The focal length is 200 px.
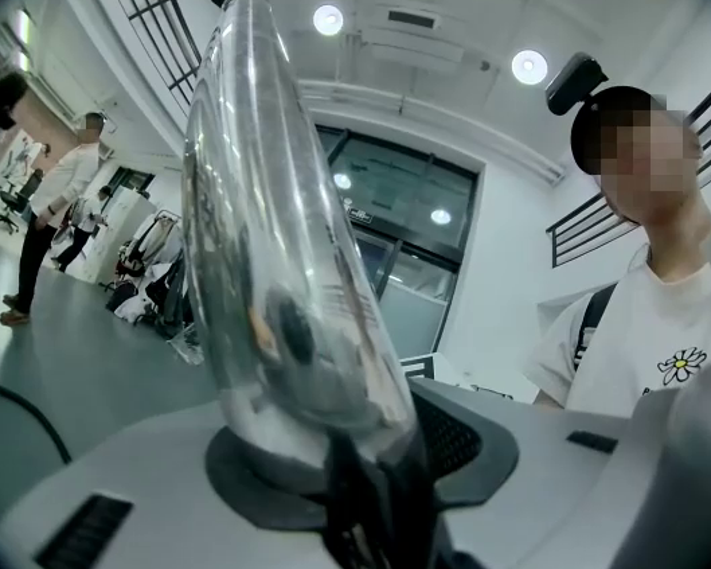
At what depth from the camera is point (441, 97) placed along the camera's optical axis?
2.551 m

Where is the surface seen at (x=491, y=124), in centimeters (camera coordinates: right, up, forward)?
(234.8, 279.8, 256.0)

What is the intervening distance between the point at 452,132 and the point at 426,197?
135.2cm

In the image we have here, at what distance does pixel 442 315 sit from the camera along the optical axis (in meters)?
2.633

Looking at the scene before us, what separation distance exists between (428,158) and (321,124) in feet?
7.262

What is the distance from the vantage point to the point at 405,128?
115.49 inches

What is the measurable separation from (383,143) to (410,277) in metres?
2.610

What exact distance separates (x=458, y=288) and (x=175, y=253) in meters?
3.834

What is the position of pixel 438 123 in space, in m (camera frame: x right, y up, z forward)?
(1.411, 2.778, 2.775)

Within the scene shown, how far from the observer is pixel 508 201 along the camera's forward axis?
2.620 m

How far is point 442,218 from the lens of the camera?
2984 mm

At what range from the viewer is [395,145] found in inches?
129.13

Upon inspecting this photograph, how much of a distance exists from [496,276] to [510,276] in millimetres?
234

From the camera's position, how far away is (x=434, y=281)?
2733mm

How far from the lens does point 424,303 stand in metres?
2.681

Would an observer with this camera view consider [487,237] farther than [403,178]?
No

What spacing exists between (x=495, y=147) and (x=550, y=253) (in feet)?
6.754

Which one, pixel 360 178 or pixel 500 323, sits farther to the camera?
pixel 360 178

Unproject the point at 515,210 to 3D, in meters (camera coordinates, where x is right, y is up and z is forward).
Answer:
(2.519, 1.166, 2.588)

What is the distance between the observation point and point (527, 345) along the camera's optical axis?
222.2cm
